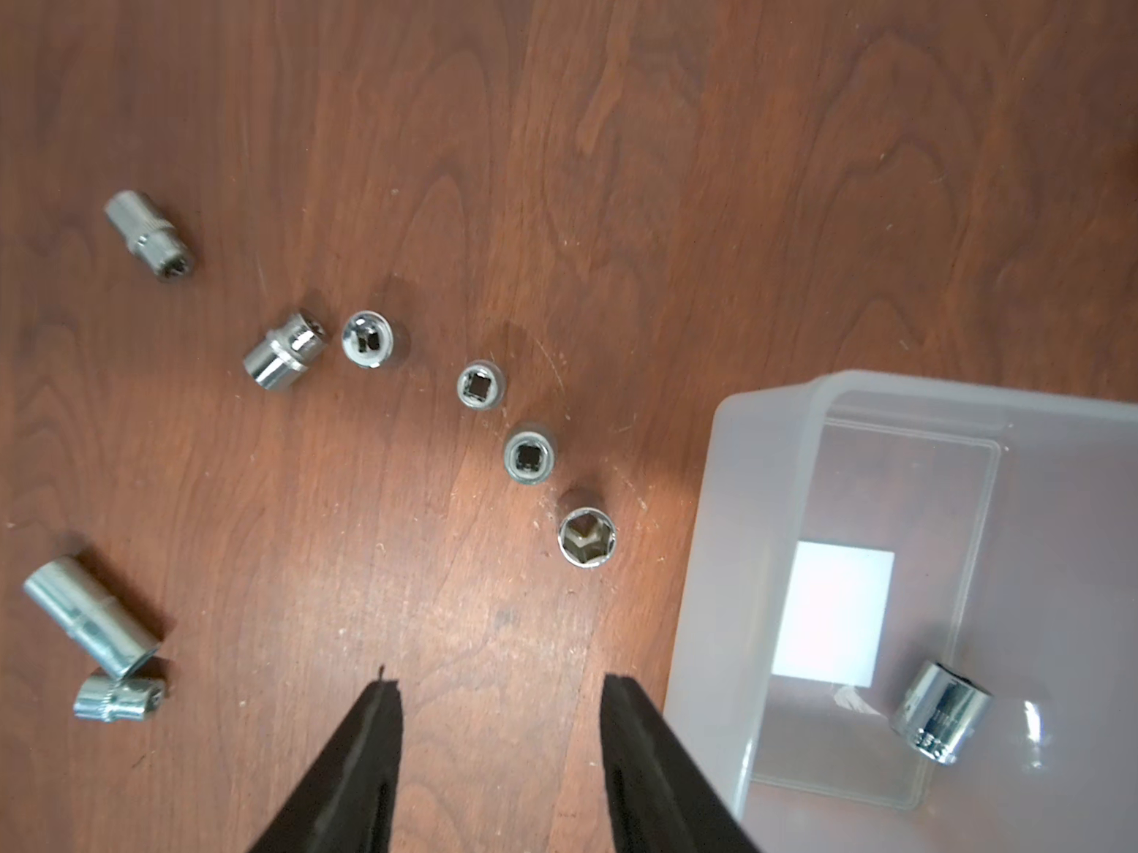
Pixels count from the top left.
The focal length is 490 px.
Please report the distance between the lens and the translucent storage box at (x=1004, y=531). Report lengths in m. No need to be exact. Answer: 0.16 meters
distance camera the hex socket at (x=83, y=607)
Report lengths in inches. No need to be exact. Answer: 7 inches
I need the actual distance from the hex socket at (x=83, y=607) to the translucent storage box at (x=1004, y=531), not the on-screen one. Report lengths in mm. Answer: 321 millimeters
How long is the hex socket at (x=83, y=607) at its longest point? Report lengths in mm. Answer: 49 millimeters
